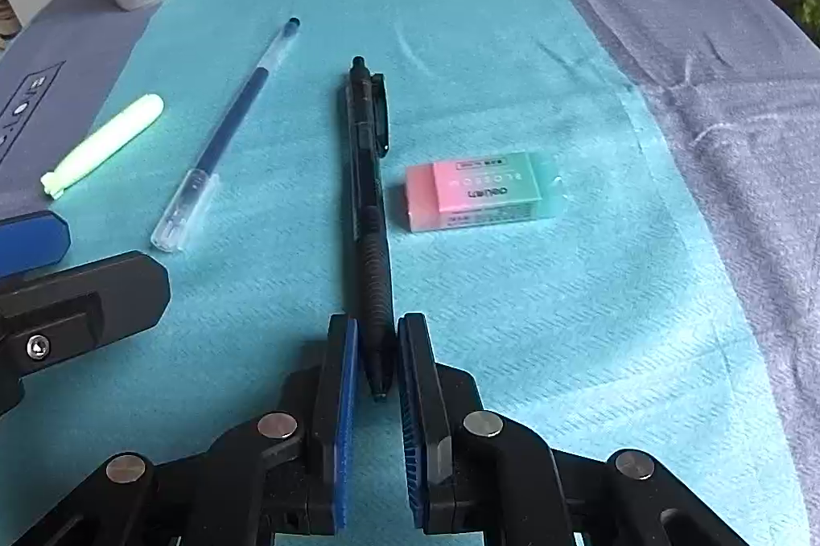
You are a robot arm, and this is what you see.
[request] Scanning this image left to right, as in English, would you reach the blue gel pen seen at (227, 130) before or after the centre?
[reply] before
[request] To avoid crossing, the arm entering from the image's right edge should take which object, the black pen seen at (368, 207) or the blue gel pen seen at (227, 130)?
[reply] the black pen
